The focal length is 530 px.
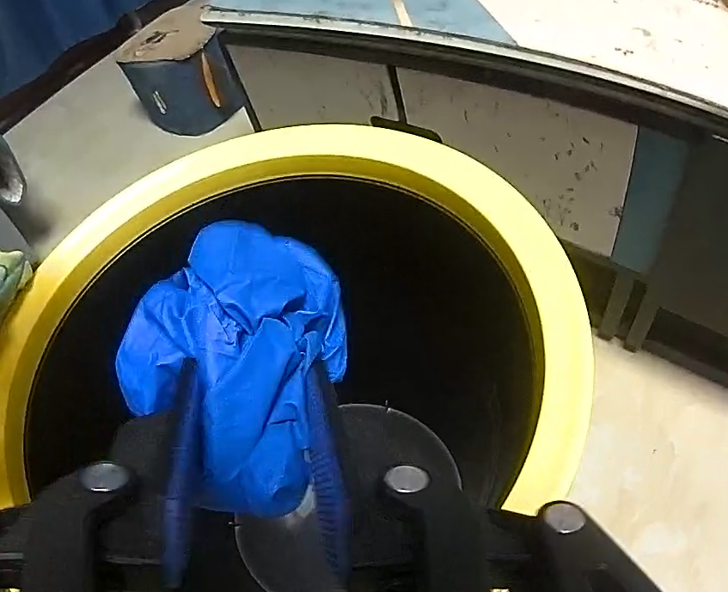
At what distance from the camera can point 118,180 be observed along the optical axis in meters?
1.196

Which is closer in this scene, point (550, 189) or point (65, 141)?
point (550, 189)

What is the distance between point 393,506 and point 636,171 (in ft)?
1.690

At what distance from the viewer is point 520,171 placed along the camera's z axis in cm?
58.8

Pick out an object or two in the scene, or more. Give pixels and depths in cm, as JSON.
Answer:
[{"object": "crumpled blue glove", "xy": [240, 310], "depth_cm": 12.5}, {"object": "low table", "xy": [642, 26], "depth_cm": 44.6}, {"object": "yellow-rimmed black bin", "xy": [557, 284], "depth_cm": 19.5}]

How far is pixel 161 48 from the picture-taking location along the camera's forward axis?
3.590ft

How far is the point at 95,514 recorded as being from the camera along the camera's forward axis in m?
0.065

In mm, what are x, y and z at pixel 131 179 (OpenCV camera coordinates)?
(-571, -288, 1192)

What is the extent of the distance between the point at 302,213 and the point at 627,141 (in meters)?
0.359

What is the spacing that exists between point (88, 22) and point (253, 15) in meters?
1.448

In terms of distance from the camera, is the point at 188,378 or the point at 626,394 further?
the point at 626,394

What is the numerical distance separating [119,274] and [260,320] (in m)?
0.191

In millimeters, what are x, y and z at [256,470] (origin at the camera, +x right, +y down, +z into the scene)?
(-23, 39, 112)

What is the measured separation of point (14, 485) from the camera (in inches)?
7.21

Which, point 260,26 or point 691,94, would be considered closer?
point 691,94

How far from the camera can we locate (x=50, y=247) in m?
1.094

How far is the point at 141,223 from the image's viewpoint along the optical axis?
278 millimetres

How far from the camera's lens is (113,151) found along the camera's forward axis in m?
1.288
